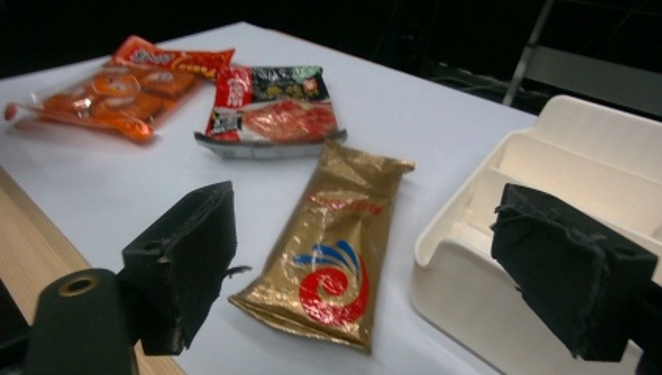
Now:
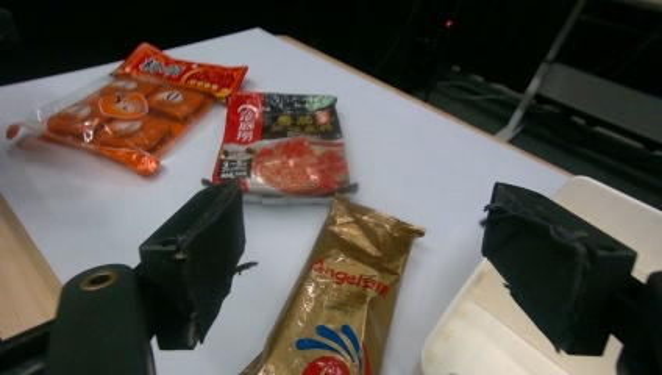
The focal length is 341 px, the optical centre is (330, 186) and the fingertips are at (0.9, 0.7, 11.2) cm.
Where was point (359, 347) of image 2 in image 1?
[355, 256]
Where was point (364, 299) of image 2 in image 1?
[358, 218]
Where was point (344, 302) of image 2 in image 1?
[338, 223]
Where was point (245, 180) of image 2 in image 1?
[237, 132]
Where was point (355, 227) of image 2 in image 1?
[346, 166]
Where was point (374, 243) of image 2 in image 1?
[365, 178]
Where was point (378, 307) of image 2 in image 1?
[372, 224]
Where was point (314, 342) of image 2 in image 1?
[311, 258]
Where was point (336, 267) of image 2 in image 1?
[329, 197]
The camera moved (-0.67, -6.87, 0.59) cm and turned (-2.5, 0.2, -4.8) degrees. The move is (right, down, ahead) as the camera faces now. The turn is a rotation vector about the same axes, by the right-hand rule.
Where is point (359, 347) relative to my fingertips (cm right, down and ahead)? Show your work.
In image 1: (355, 256)
Lens distortion: small
Corrected for the turn = (355, 256) rotated by (2.5, -0.2, 4.8) degrees = (348, 242)
Shift in y = 242 - 347 = -105 px
Pixels from centre = 242 - 186 = 56 px
Depth = (focal length * move down - pixels from centre * move ahead) / shift = (341 * (-6.87) - 56 * 0.59) / (-105) = (-2342.67 - 33.04) / (-105) = -2375.71 / (-105) = 22.6 cm
Right of the camera = (x - centre x) * depth / focal length = (359 - 330) * 22.6 / 341 = 1.9 cm
Down from the camera = (y - centre y) * depth / focal length = (347 - 186) * 22.6 / 341 = 10.7 cm
From the fingertips = (right, down, depth) - fingertips = (1.9, 10.7, 22.6) - (0.9, 0.7, 11.2) = (1.0, 10.0, 11.4) cm
Between the fingers? no
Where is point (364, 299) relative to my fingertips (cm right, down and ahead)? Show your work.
In image 1: (358, 218)
Lens distortion: small
Corrected for the turn = (358, 218) rotated by (2.5, -0.2, 4.8) degrees = (355, 205)
Shift in y = 205 - 299 = -94 px
Pixels from centre = 205 - 186 = 19 px
Depth = (focal length * move down - pixels from centre * move ahead) / shift = (341 * (-6.87) - 19 * 0.59) / (-94) = (-2342.67 - 11.21) / (-94) = -2353.88 / (-94) = 25.0 cm
Right of the camera = (x - centre x) * depth / focal length = (364 - 330) * 25.0 / 341 = 2.5 cm
Down from the camera = (y - centre y) * depth / focal length = (299 - 186) * 25.0 / 341 = 8.3 cm
From the fingertips = (right, down, depth) - fingertips = (2.5, 8.3, 25.0) - (0.9, 0.7, 11.2) = (1.6, 7.6, 13.8) cm
Between the fingers? no
